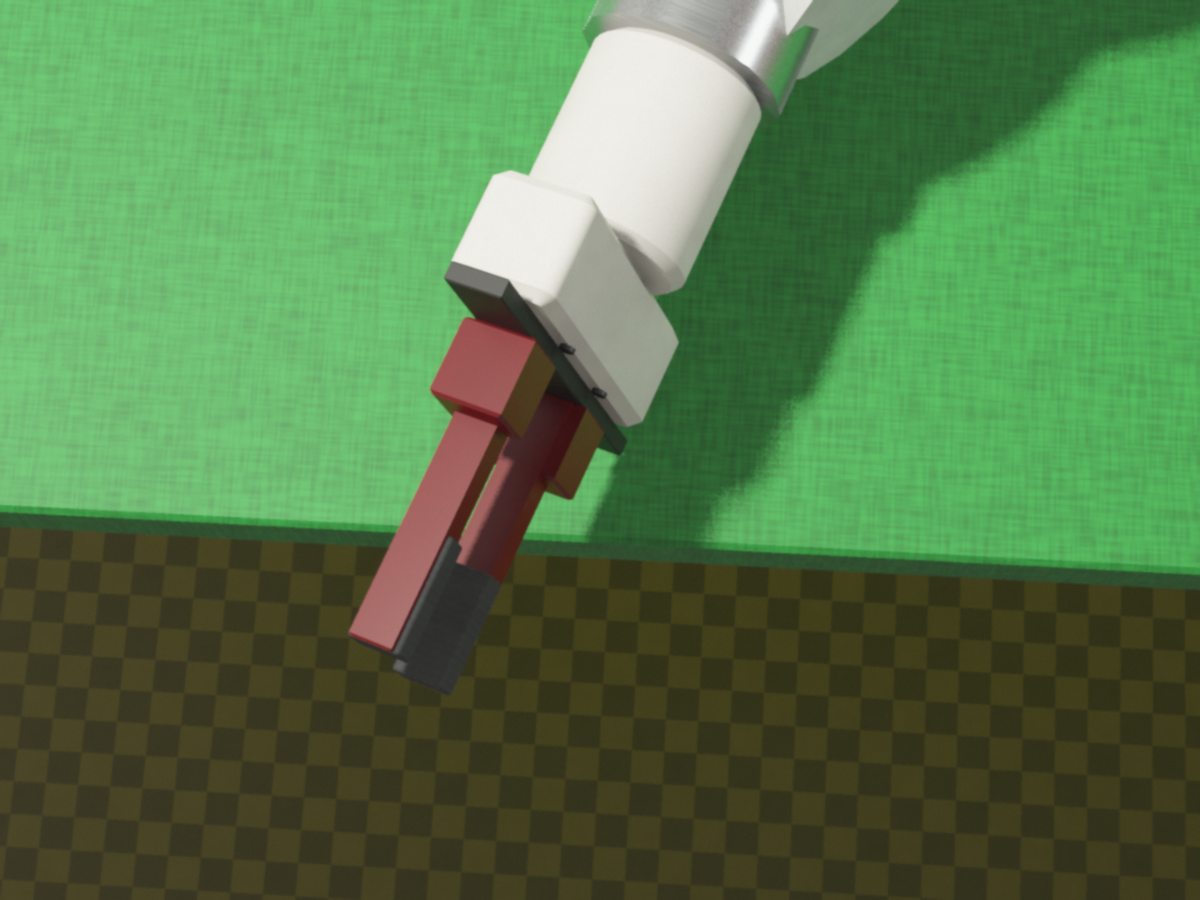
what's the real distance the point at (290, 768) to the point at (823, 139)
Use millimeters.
986 millimetres.
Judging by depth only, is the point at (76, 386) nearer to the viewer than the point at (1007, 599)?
Yep.
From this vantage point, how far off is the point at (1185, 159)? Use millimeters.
810 millimetres.
